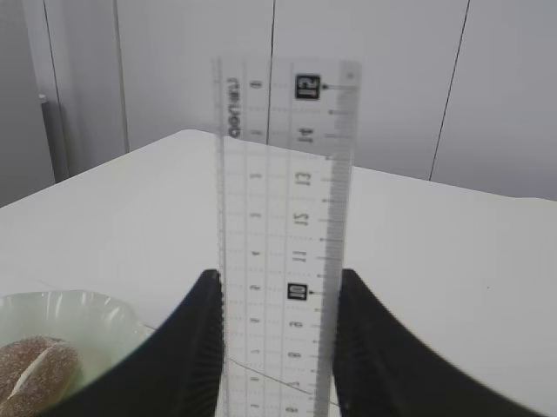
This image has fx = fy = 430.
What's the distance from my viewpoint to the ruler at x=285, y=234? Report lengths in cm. Approx. 10.2 cm.
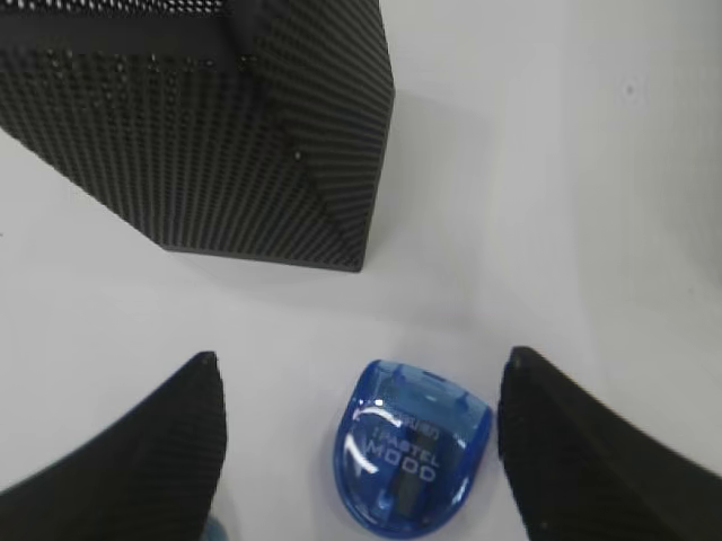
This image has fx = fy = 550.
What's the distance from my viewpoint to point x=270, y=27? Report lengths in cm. Approx. 9.2 cm.
